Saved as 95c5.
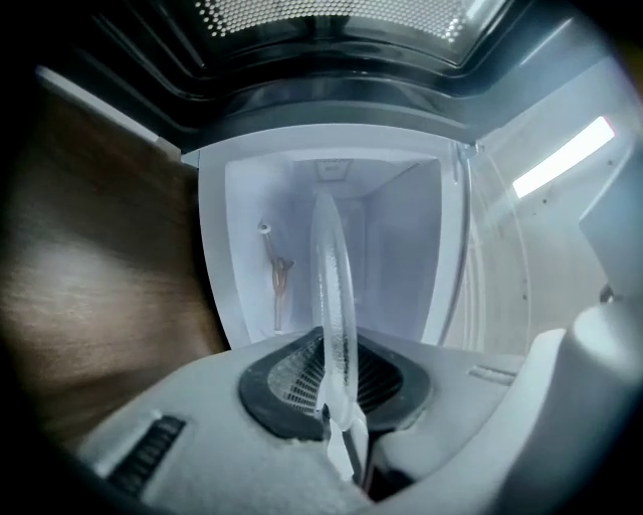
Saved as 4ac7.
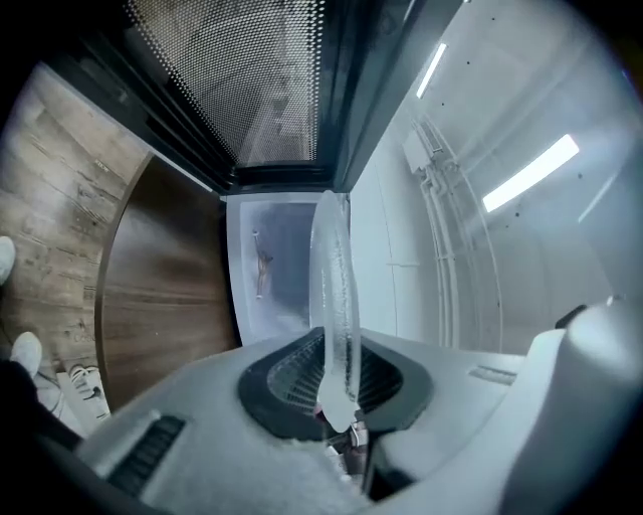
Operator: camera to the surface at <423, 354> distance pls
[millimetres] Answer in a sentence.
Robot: The camera's distance to the surface at <423, 354> comes out to 61 millimetres.
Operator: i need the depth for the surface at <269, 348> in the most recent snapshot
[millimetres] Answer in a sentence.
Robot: The distance between the lens and the surface at <269, 348> in the most recent snapshot is 78 millimetres.
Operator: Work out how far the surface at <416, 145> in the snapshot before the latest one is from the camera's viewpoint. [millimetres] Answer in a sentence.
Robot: The surface at <416, 145> in the snapshot before the latest one lies at roughly 88 millimetres from the camera.
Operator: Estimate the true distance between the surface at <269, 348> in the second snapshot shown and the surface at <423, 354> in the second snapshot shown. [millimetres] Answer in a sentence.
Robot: The estimated distance from the surface at <423, 354> in the second snapshot shown to the surface at <269, 348> in the second snapshot shown is 85 millimetres.
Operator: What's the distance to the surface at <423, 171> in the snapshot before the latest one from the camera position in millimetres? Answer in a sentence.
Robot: Seen from the camera, the surface at <423, 171> in the snapshot before the latest one lies at a depth of 108 millimetres.
